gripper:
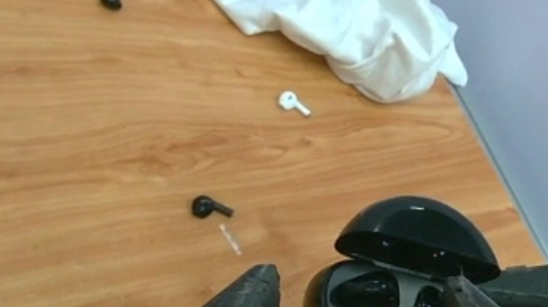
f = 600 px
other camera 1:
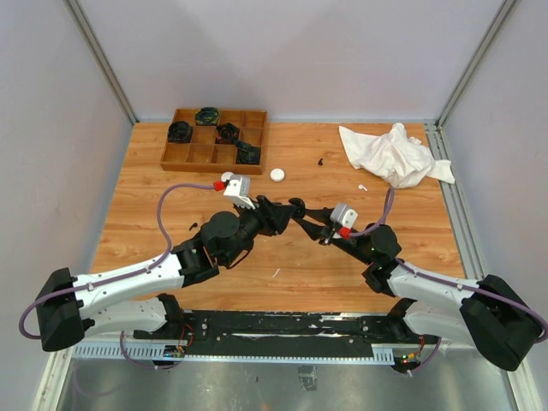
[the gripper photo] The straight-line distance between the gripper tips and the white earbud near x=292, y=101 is 0.41 meters.
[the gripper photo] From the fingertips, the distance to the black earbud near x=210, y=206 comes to 0.30 meters.
